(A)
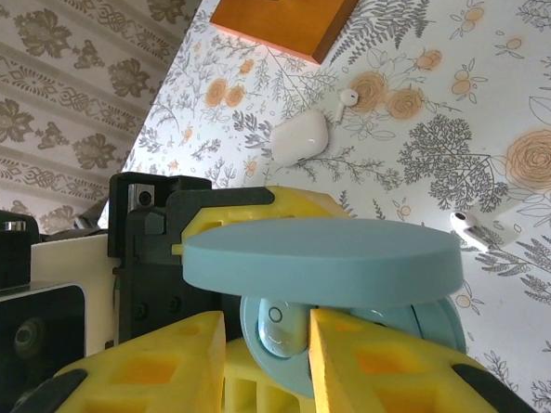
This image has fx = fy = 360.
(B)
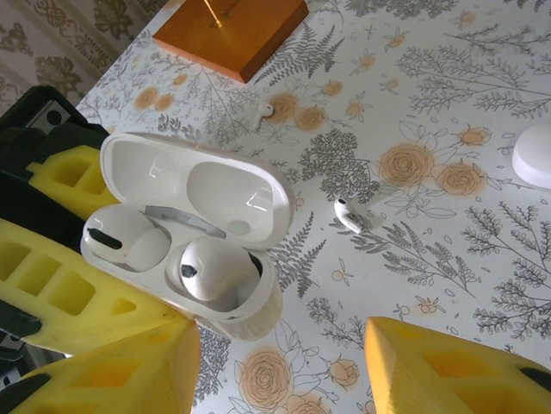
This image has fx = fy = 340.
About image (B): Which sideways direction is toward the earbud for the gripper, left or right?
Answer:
left
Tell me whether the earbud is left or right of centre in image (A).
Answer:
right
